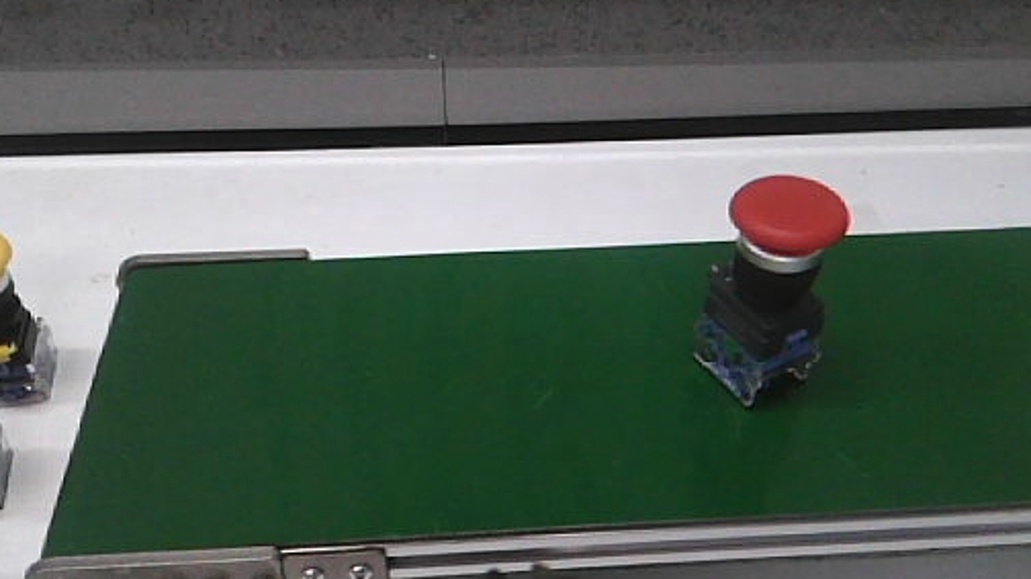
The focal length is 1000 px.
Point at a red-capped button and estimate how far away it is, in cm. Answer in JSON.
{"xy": [792, 215], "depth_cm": 32.3}
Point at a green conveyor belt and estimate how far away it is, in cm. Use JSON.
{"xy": [416, 397], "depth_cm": 36.9}
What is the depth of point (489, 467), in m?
0.346
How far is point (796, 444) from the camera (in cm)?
35.4
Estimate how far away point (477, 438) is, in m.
0.355
